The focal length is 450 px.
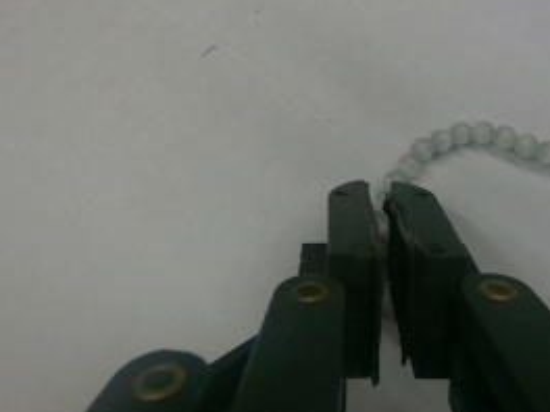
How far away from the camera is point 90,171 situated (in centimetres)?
13.0

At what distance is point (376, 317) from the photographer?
0.08 metres

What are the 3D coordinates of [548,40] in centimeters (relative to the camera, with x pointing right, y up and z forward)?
(7.8, 4.7, 11.8)

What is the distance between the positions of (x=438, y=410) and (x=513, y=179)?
2.34 inches

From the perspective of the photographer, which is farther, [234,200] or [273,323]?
[234,200]

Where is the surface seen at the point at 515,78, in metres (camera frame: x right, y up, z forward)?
(0.067, 0.036, 0.117)

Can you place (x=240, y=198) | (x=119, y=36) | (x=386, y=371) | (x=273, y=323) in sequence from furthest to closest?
(x=119, y=36), (x=240, y=198), (x=386, y=371), (x=273, y=323)

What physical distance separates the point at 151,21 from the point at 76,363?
0.10m

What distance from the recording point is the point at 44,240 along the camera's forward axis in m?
0.13

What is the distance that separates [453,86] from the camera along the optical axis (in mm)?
119

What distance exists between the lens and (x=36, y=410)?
0.375 ft

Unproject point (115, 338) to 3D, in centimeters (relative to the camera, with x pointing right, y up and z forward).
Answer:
(-3.8, -3.2, 11.6)

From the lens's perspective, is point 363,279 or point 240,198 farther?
point 240,198

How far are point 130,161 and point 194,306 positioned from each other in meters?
0.04

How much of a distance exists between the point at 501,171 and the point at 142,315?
9.7cm

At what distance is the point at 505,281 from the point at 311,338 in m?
0.03

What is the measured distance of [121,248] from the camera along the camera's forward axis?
0.12 m

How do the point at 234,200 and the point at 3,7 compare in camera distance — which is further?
the point at 3,7

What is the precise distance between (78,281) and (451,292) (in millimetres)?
92

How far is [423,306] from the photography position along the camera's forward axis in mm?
74

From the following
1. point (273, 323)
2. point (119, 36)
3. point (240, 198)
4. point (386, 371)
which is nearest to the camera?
point (273, 323)

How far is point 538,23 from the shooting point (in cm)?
12.0

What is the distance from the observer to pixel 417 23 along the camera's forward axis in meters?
0.13
